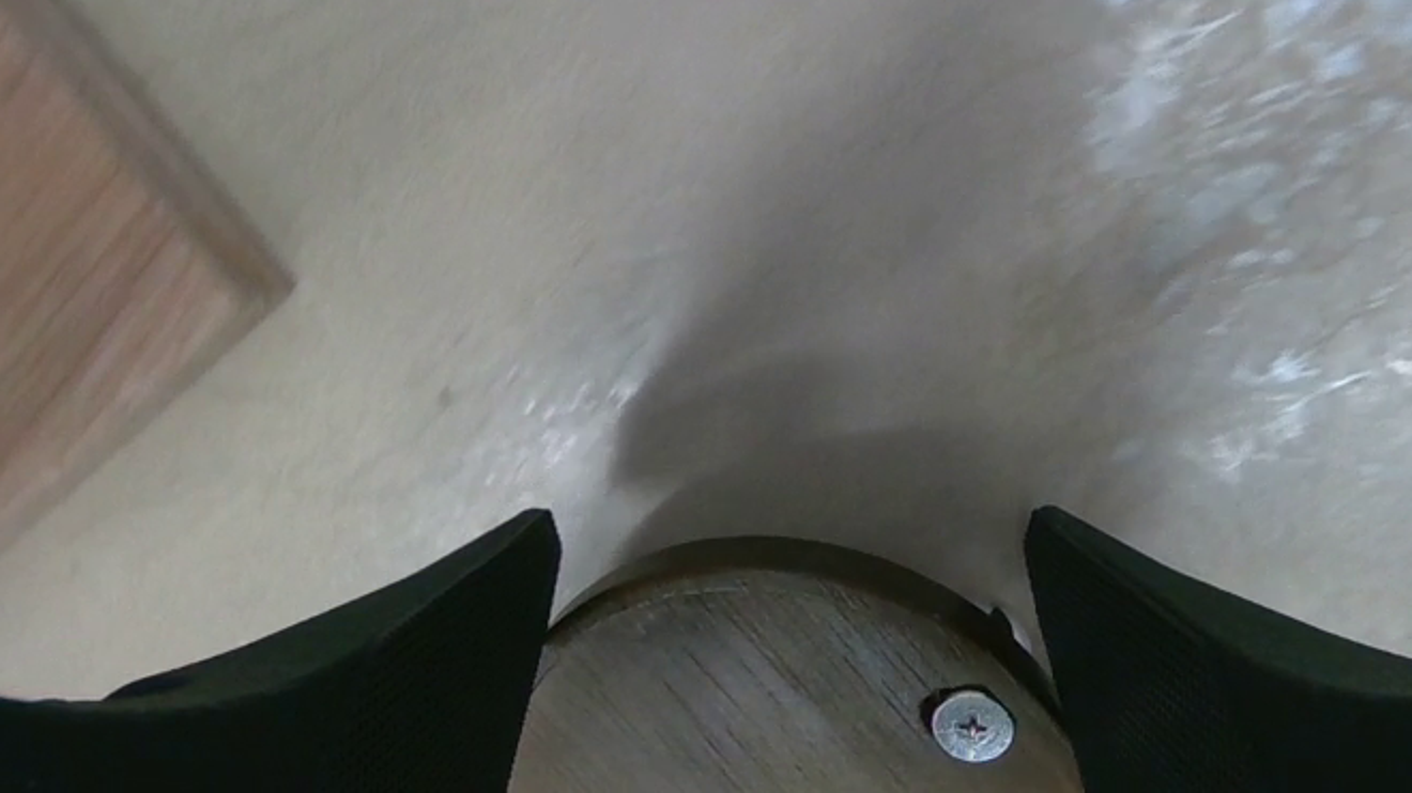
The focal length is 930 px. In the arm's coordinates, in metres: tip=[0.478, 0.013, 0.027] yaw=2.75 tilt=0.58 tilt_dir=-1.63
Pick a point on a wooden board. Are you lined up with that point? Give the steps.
Wooden board: pixel (82, 270)
Spot straight below the gripper: (793, 520)
Offset right in the image ≈ -0.126 m
Offset up in the image ≈ 0.036 m
Image right, in the arm's axes = (cos(yaw), sin(yaw)) = (cos(2.75), sin(2.75)) = (-0.924, 0.382)
Image up, in the arm's axes = (-sin(yaw), cos(yaw)) = (-0.382, -0.924)
Move = offset right × image right + offset up × image up = -0.126 × (-0.924, 0.382) + 0.036 × (-0.382, -0.924) = (0.103, -0.081) m
New position = tip + move = (0.478, 0.013) + (0.103, -0.081) = (0.581, -0.068) m
Length of the move = √(0.103² + (-0.081)²) = 0.131 m
Lined up (within 0.02 m)? 0.131 ≥ 0.02, so no
